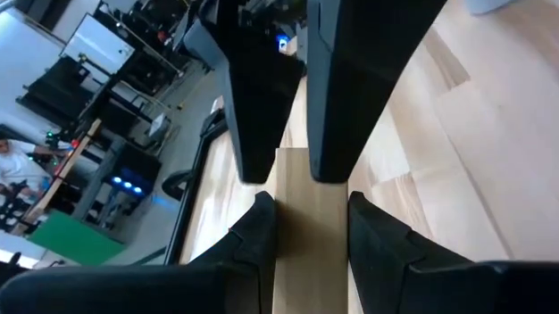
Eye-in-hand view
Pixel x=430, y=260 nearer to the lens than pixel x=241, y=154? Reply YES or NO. YES
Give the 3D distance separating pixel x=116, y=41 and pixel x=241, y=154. 5.51 m
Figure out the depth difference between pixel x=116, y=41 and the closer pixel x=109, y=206 1.07 m
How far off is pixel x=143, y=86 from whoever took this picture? 5.16 m
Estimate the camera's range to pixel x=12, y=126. 3.80 m
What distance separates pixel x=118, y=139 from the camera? 3.73 m
